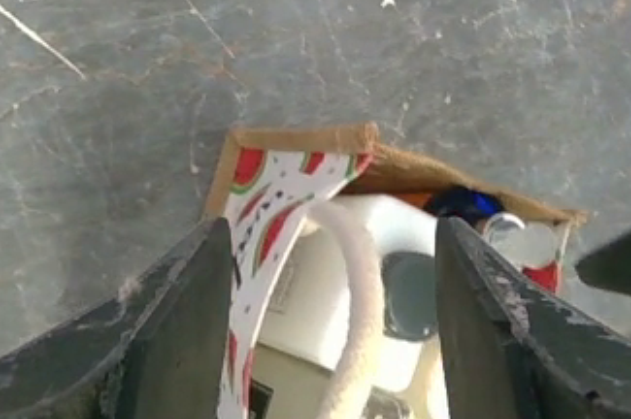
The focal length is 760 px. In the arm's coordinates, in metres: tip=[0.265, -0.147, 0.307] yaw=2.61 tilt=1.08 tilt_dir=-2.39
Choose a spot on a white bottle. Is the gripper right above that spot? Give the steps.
White bottle: pixel (305, 315)
Where the gripper would land: (72, 233)
Error right in the picture ≈ 0.067 m
Error up in the picture ≈ -0.033 m
Picture right, in the arm's axes = (cos(yaw), sin(yaw)) = (cos(2.61), sin(2.61)) = (-0.862, 0.507)
Picture up, in the arm's axes = (-sin(yaw), cos(yaw)) = (-0.507, -0.862)
Move = error right · picture right + error up · picture up = 0.067 · (-0.862, 0.507) + (-0.033) · (-0.507, -0.862) = (-0.041, 0.062) m
Goal = tip + move = (0.265, -0.147) + (-0.041, 0.062) = (0.224, -0.085) m
Distance to move = √((-0.041)² + 0.062²) = 0.074 m
Lined up (within 0.02 m)? 0.074 ≥ 0.02, so no
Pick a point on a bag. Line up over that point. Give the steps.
Bag: pixel (276, 173)
Where the gripper would land: (72, 233)
Error right in the picture ≈ 0.081 m
Error up in the picture ≈ 0.029 m
Picture right, in the arm's axes = (cos(yaw), sin(yaw)) = (cos(2.61), sin(2.61)) = (-0.862, 0.507)
Picture up, in the arm's axes = (-sin(yaw), cos(yaw)) = (-0.507, -0.862)
Move = error right · picture right + error up · picture up = 0.081 · (-0.862, 0.507) + 0.029 · (-0.507, -0.862) = (-0.085, 0.016) m
Goal = tip + move = (0.265, -0.147) + (-0.085, 0.016) = (0.180, -0.131) m
Distance to move = √((-0.085)² + 0.016²) = 0.086 m
Lined up before moving (within 0.02 m)? 0.086 ≥ 0.02, so no
